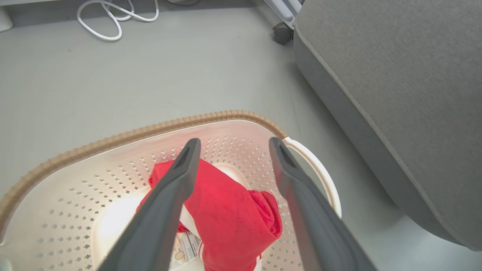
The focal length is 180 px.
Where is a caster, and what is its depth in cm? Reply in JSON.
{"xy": [282, 32], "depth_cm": 56.2}
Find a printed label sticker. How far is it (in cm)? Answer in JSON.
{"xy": [185, 251], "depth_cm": 26.8}
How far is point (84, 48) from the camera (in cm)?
39.5
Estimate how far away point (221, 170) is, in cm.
32.2
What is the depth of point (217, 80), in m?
0.450
